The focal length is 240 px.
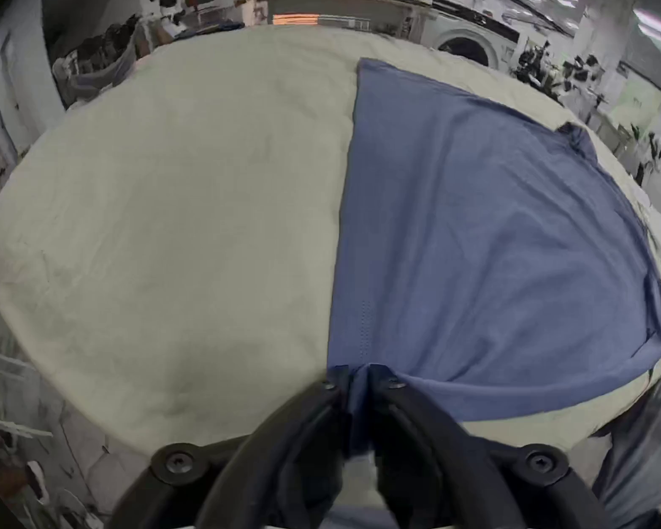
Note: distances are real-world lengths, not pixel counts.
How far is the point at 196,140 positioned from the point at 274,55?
28.0 cm

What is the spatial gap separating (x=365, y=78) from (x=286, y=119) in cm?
16.0

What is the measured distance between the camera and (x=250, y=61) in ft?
0.944

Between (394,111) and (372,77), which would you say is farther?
(372,77)

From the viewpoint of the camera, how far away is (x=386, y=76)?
27.6 centimetres

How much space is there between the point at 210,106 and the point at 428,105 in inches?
10.34

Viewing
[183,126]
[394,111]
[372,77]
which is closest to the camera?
[183,126]

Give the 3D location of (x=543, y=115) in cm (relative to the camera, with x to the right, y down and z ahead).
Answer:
(52.0, -37.6, 35.6)

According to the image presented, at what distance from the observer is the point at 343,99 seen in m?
0.227

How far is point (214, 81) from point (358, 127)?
0.228 metres

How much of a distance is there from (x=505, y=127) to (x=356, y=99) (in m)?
0.234

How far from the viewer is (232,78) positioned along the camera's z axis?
248 millimetres

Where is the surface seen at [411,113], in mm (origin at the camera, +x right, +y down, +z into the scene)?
(89, -173, 229)

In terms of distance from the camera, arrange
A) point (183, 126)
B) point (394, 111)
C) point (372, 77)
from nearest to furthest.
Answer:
1. point (183, 126)
2. point (394, 111)
3. point (372, 77)

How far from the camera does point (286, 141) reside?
0.185m

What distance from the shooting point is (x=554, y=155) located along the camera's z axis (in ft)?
0.811

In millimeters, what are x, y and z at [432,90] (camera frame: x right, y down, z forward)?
(142, -255, 269)

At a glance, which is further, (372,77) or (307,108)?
(372,77)

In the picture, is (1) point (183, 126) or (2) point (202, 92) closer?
(1) point (183, 126)

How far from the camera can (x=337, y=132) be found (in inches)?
7.77

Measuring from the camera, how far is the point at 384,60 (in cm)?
34.0

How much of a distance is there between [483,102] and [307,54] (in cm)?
31.0

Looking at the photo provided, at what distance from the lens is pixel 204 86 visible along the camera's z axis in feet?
0.778
